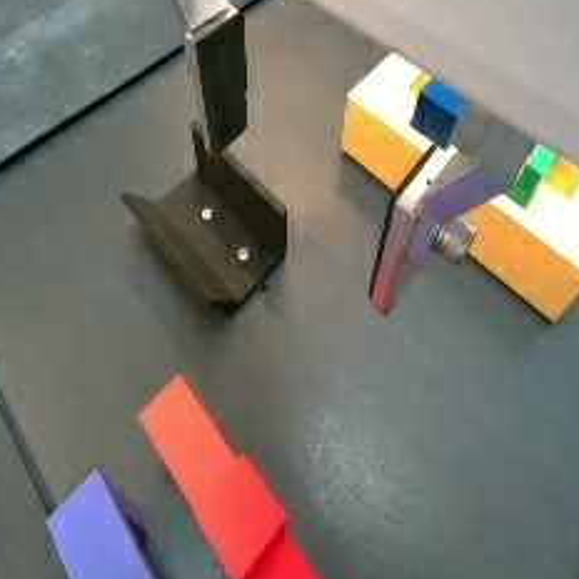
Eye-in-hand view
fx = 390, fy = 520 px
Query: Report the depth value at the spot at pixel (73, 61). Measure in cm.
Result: I'd say 42.2cm.
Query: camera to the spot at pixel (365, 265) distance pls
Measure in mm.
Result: I'd estimate 355mm.
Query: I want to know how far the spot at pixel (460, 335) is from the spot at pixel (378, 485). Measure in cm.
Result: About 12.1cm, straight-line.
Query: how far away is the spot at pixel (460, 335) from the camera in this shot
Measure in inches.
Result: Somewhere near 12.9in.
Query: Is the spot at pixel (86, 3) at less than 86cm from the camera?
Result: Yes
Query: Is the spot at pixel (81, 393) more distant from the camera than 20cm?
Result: Yes
